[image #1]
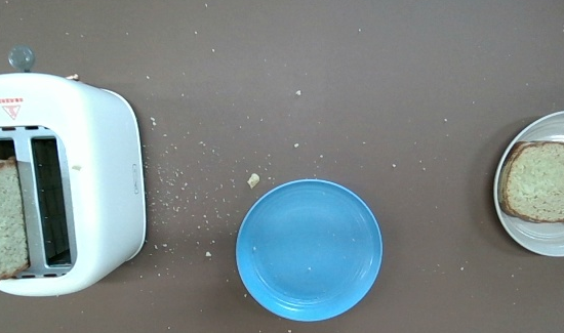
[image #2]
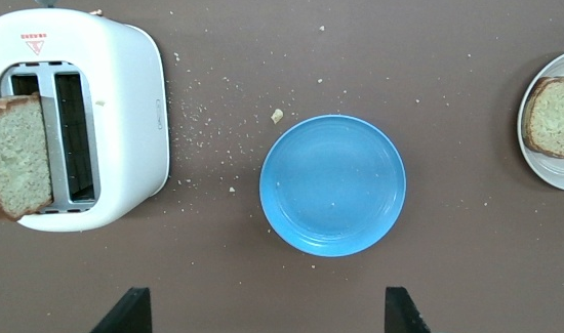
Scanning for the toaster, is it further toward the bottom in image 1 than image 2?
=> Yes
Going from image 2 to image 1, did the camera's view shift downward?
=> No
